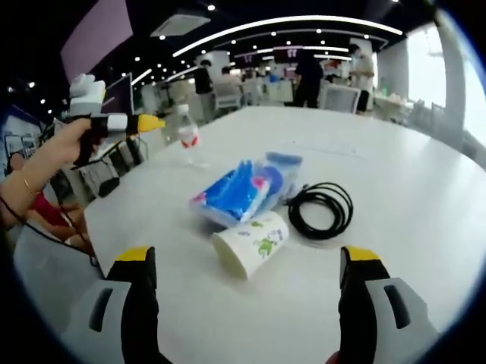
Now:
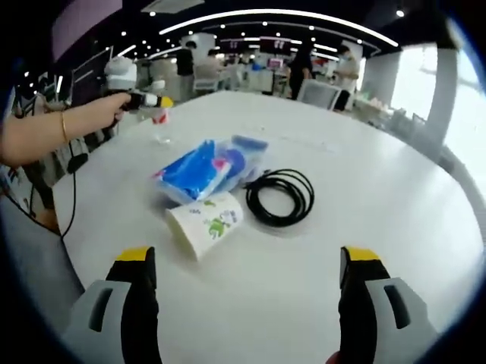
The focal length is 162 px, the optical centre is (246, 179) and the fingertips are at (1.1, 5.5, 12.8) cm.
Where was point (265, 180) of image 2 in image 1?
[305, 195]
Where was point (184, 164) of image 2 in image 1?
[226, 186]
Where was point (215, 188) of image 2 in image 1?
[257, 207]
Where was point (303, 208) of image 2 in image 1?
[342, 220]
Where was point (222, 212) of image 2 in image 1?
[270, 232]
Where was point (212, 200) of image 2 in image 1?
[258, 221]
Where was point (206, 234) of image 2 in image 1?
[255, 254]
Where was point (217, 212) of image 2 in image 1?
[265, 232]
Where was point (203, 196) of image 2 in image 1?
[247, 217]
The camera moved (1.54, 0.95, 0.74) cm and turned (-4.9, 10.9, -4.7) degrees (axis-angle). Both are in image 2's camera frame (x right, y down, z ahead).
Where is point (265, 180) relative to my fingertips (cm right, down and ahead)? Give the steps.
Match in image 1: (305, 195)
Lens distortion: small
Corrected for the turn = (305, 195) rotated by (4.9, -10.9, 4.7) degrees = (271, 184)
Disparity in x = 271 - 265 = 6 px, too small to triangulate
Depth ≈ 28.1 cm
Right of the camera ≈ 3.4 cm
Down from the camera ≈ 0.3 cm
From the fingertips = (right, down, depth) - fingertips = (3.4, 0.3, 28.1) - (1.1, 5.5, 12.8) = (2.3, -5.2, 15.3) cm
Between the fingers? no
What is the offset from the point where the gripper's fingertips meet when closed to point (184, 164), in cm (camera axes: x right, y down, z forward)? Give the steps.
Match in image 1: (226, 186)
Lens distortion: too large to triangulate
Depth ≈ 22.9 cm
Right of the camera ≈ -9.1 cm
Down from the camera ≈ -2.2 cm
From the fingertips = (right, down, depth) - fingertips = (-9.1, -2.2, 22.9) - (1.1, 5.5, 12.8) = (-10.2, -7.7, 10.1) cm
Between the fingers? no
